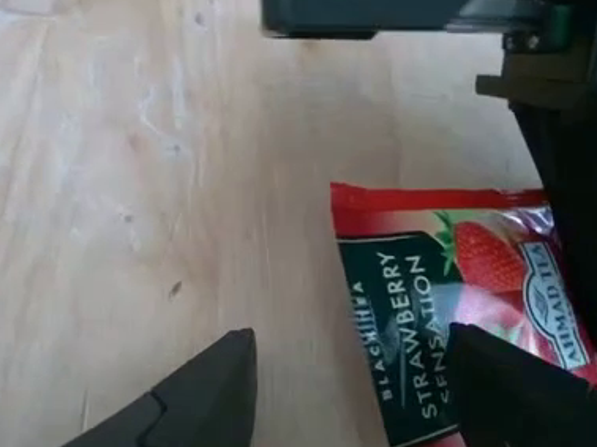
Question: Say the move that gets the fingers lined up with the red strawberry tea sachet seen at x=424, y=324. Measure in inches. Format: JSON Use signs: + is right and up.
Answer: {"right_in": 0.6, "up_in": 0.2}

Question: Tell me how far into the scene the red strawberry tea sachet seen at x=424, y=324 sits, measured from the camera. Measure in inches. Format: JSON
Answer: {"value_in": 4.2}

